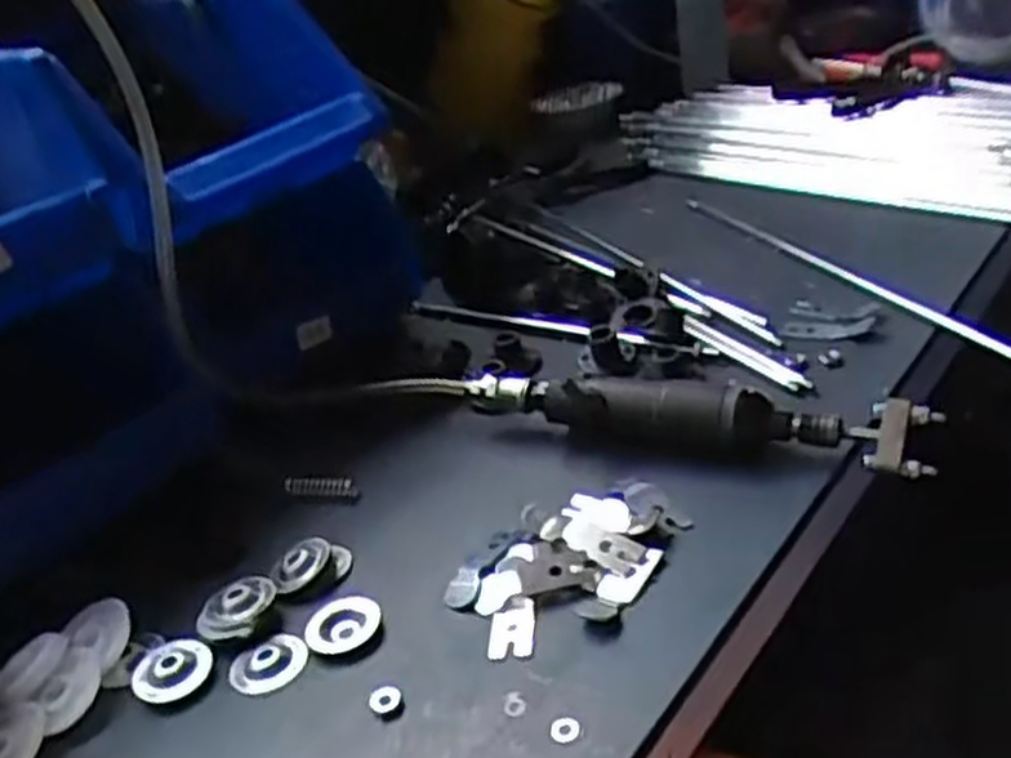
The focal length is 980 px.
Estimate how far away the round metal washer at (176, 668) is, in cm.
49.9
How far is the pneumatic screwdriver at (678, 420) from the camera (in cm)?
58.5
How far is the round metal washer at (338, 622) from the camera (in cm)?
51.4
